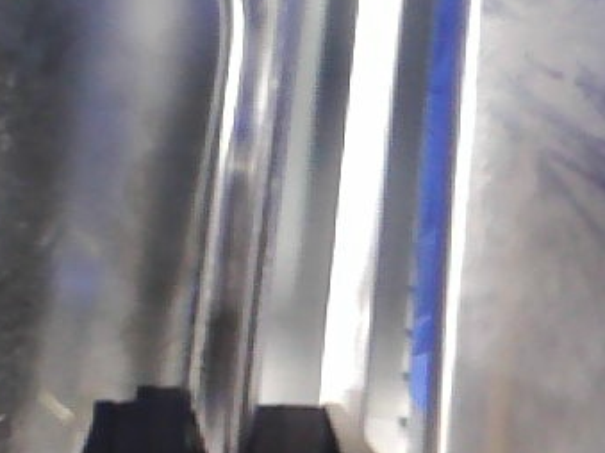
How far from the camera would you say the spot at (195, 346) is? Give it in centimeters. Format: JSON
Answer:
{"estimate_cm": 16.2}
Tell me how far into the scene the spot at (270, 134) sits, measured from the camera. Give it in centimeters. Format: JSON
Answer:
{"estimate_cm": 16.6}
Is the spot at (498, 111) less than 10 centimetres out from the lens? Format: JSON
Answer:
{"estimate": false}
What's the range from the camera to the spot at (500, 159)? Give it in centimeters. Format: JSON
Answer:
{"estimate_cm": 18.6}
